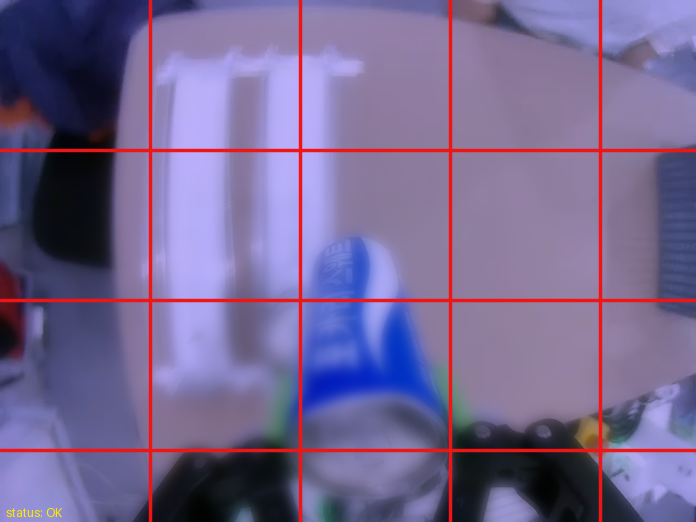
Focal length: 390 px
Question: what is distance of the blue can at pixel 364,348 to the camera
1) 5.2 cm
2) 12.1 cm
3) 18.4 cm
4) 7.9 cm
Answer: 2

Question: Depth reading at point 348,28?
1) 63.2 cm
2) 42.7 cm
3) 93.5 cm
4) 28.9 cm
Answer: 2

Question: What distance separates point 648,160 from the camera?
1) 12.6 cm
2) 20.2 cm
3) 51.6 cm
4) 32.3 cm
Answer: 3

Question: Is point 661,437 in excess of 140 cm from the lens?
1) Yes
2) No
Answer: 2

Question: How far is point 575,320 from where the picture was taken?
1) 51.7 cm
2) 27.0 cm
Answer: 1

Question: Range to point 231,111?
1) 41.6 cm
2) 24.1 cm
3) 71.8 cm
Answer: 1

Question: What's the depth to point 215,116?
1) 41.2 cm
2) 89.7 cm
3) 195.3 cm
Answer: 1

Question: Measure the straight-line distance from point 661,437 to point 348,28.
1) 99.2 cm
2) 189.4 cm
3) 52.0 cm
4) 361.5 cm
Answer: 1

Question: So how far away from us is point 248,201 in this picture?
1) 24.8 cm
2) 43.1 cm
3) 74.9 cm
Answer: 2

